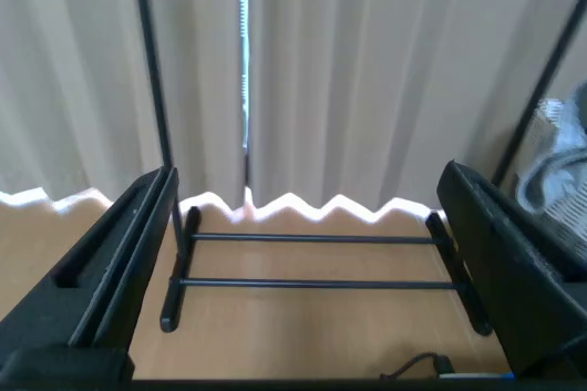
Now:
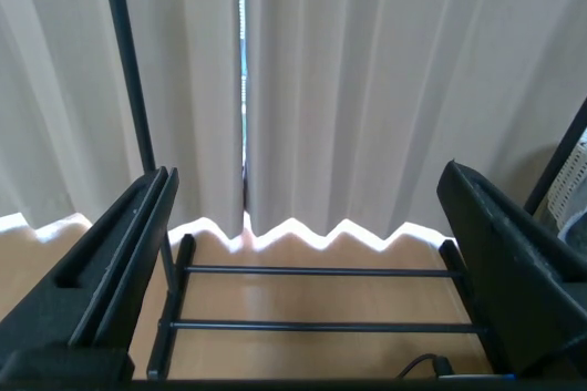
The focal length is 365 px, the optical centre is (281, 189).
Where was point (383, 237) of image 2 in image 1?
[374, 210]
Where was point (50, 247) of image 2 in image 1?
[66, 219]
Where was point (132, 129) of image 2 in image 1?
[145, 106]
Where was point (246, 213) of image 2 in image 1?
[247, 188]
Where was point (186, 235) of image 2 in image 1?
[192, 207]
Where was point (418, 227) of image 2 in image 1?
[406, 202]
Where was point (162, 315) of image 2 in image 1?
[172, 274]
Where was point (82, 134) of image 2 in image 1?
[100, 112]
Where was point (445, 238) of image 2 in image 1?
[431, 211]
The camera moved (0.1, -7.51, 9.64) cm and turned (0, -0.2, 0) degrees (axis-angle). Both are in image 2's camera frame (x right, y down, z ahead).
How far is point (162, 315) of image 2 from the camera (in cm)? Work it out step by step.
In image 1: (172, 274)
Lens distortion: small
With the camera's turn undone = (172, 274) rotated by (0, 0.2, 0) degrees = (173, 274)
Parallax in y = 274 - 315 = -41 px
Pixels from centre = 274 - 189 = 85 px
Depth = (focal length * move down - pixels from centre * move ahead) / parallax = (365 * (-7.51) - 85 * 9.64) / (-41) = (-2741.15 - 819.4) / (-41) = -3560.55 / (-41) = 86.8 cm
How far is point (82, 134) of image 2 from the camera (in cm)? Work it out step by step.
In image 1: (100, 112)
Lens distortion: small
With the camera's turn undone = (100, 112) rotated by (0, 0.2, 0) degrees = (102, 112)
Parallax in y = 112 - 134 = -22 px
Pixels from centre = 112 - 189 = -77 px
Depth = (focal length * move down - pixels from centre * move ahead) / parallax = (365 * (-7.51) - (-77) * 9.64) / (-22) = (-2741.15 - (-742.28)) / (-22) = -1998.87 / (-22) = 90.9 cm
